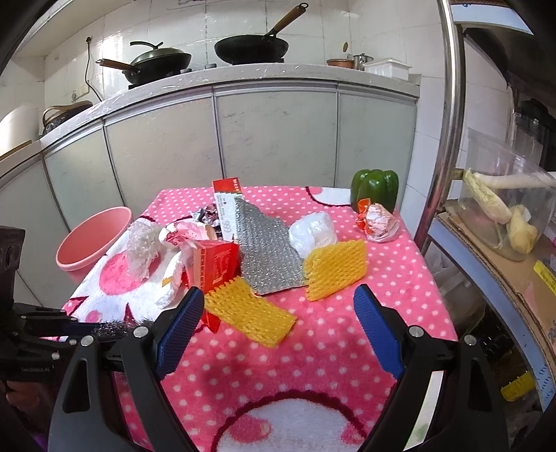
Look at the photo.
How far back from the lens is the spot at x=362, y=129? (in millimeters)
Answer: 661
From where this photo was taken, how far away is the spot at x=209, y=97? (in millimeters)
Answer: 518
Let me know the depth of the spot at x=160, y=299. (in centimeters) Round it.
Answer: 20
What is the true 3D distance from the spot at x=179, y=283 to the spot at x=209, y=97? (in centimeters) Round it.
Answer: 54
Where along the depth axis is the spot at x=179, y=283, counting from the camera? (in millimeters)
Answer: 227
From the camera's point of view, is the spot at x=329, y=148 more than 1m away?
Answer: no
